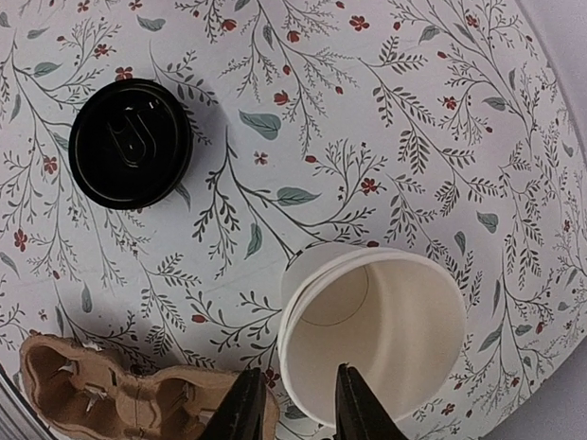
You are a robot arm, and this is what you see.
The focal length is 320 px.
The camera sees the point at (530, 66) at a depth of 26.7cm.
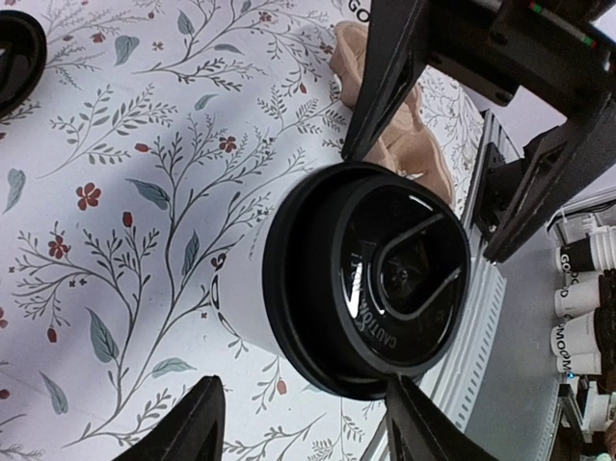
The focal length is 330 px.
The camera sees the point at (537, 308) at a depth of 47.5cm.
